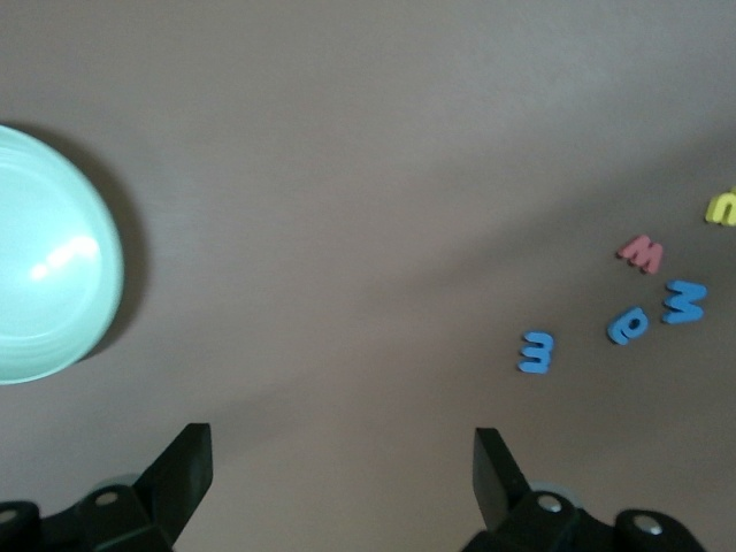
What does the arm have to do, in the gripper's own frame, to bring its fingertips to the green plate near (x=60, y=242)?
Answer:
23.6 centimetres to the left, 7.6 centimetres up, 19.1 centimetres forward.
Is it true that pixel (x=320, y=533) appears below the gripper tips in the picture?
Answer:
Yes.
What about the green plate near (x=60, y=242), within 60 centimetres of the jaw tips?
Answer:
Yes.
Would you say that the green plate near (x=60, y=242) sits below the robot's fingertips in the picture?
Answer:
No.
